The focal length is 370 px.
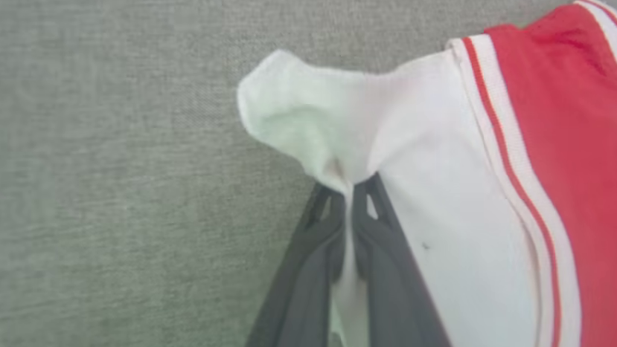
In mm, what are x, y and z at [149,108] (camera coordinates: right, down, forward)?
(-54, -23, 131)

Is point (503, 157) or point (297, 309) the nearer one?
point (297, 309)

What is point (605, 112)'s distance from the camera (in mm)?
134

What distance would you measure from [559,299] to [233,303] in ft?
0.36

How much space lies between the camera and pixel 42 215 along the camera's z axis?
12.2 centimetres

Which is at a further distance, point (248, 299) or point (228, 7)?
point (228, 7)

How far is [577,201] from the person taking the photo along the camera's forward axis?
0.13m

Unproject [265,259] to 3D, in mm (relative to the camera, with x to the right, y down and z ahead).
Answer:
(-14, 28, 123)

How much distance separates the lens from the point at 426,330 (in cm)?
6.0

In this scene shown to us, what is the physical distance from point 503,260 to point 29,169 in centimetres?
15.7

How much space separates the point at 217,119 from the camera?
131 mm

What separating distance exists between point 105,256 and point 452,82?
133 mm

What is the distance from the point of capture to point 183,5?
141 millimetres

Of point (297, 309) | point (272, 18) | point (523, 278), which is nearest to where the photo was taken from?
point (297, 309)

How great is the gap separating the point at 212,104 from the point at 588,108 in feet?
0.49

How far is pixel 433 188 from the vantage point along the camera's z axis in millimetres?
123

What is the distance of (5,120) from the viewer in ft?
0.42

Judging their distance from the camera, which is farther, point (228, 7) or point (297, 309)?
point (228, 7)

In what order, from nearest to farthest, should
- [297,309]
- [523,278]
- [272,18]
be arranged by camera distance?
[297,309]
[523,278]
[272,18]

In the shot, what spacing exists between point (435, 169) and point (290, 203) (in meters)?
0.05

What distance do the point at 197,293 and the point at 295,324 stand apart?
6.6 centimetres

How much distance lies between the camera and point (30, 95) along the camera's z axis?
5.09 inches

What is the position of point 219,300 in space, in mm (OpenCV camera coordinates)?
(-27, 39, 120)
